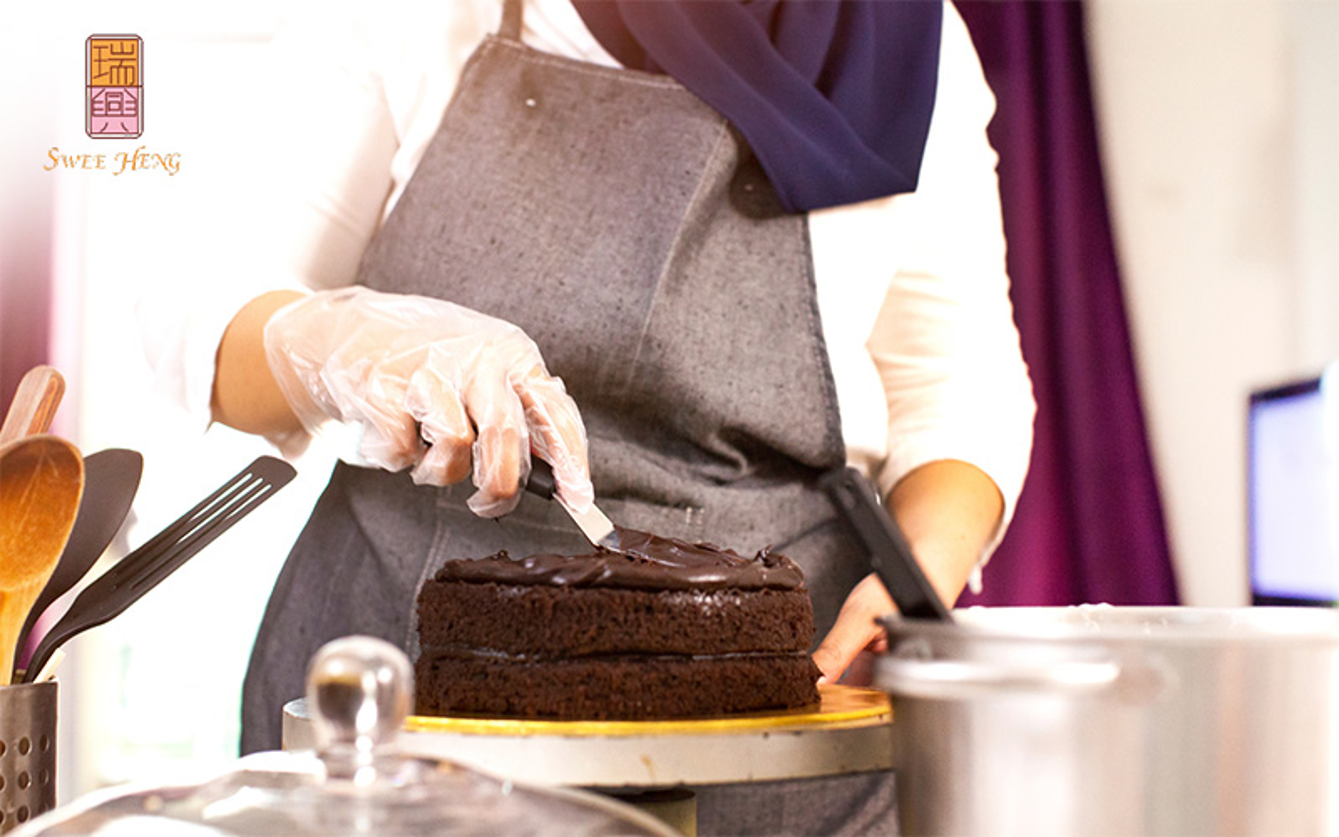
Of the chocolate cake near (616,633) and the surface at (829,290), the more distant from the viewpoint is the surface at (829,290).
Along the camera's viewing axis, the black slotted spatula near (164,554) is 31.8 inches out.
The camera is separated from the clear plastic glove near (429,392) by 38.3 inches.
